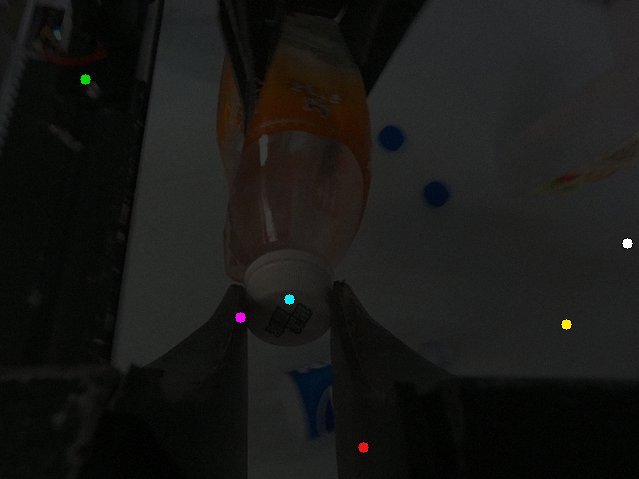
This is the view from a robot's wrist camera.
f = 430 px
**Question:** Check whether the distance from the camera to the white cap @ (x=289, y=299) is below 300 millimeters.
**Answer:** Yep.

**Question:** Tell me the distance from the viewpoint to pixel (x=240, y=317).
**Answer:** The scene depth at pixel (x=240, y=317) is 108 millimeters.

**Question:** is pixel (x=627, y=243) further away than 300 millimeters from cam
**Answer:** Yep.

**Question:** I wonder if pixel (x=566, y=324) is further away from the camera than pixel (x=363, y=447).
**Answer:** Yep.

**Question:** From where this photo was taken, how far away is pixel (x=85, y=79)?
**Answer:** In camera coordinates, pixel (x=85, y=79) has a depth of 419 millimeters.

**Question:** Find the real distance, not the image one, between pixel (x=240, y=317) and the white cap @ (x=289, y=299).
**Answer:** The Euclidean distance from pixel (x=240, y=317) to the white cap @ (x=289, y=299) measures 22 millimeters.

